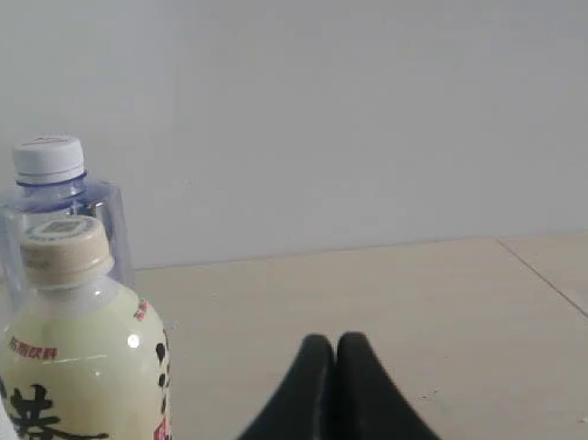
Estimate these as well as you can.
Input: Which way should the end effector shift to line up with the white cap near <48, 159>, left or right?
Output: Left.
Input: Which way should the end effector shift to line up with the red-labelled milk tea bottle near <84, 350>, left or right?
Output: Left.
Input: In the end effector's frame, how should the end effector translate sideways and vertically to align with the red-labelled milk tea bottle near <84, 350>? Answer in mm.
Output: 92 mm to the left and 47 mm down.
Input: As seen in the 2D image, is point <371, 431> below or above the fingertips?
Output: Below.
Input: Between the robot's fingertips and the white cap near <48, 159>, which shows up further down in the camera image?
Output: The robot's fingertips.
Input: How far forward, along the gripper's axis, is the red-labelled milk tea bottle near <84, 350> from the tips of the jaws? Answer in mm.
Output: 83 mm.
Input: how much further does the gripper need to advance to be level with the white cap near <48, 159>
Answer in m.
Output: 0.175 m.
